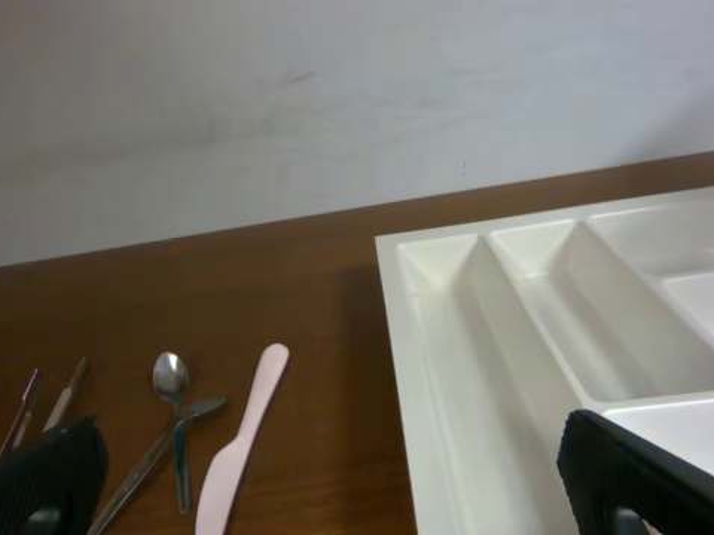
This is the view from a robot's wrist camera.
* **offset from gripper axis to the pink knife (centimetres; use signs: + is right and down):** (-7.1, +17.6)
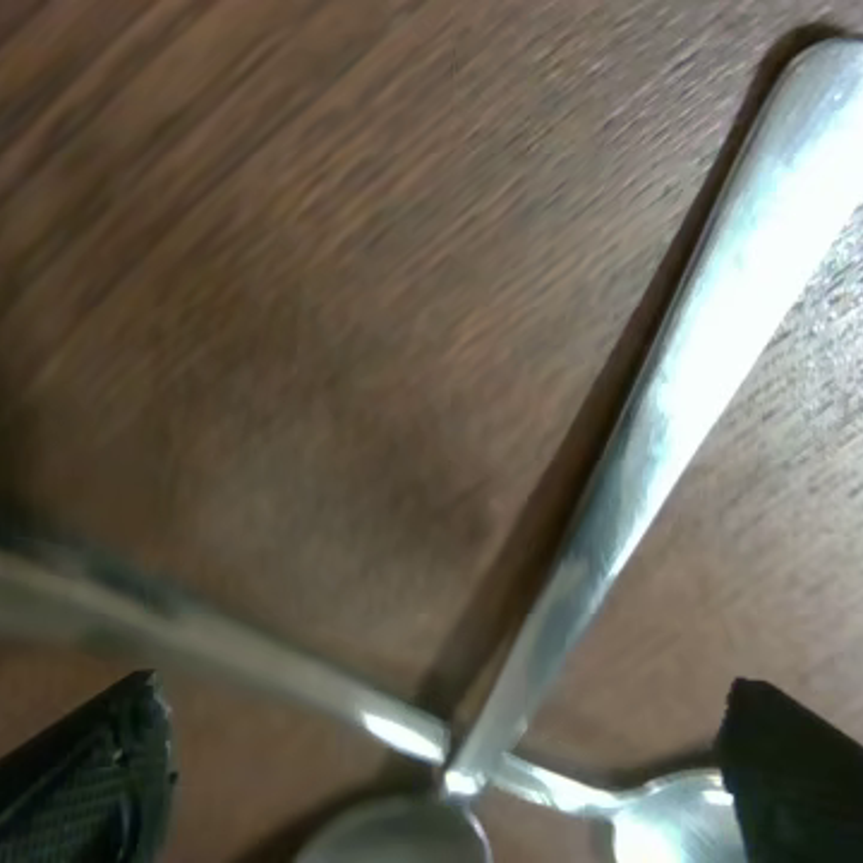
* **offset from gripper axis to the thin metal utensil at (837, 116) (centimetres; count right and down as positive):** (+4.7, -6.7)
